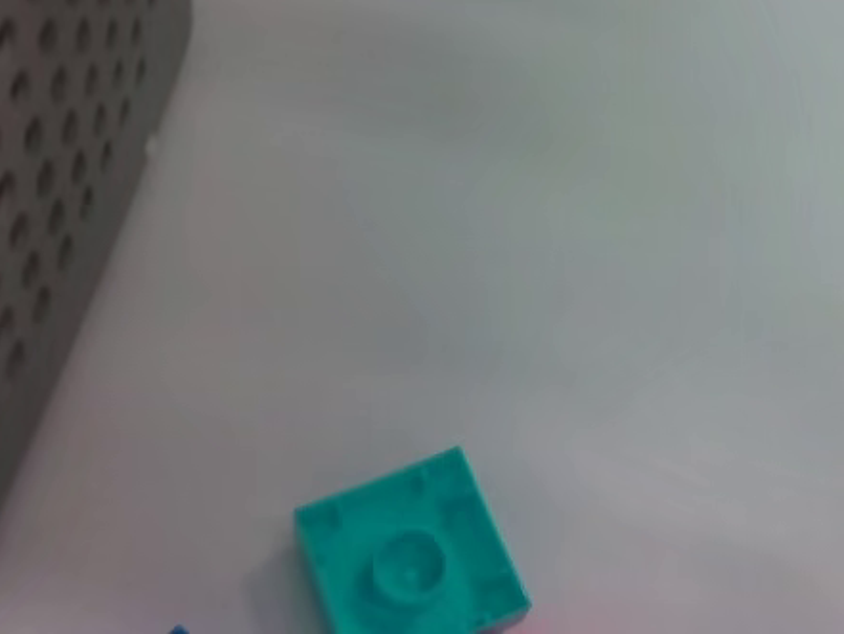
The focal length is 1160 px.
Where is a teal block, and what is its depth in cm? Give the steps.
Position in the image: (414, 560)
Opposite edges: (320, 600), (498, 530)
Size in pixels = √((498 - 320)² + (600 - 530)²) = 191 px
Actual size ≈ 3.2 cm
Depth = focal length × actual size / size in pixels = 1160 × 3.2 / 191 = 19.4 cm
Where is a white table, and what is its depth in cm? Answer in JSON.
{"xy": [701, 138], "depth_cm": 28.0}
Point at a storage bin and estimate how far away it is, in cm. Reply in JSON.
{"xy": [64, 39], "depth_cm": 17.2}
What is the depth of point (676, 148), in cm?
27.6
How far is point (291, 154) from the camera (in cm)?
25.2
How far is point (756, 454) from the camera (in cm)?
23.3
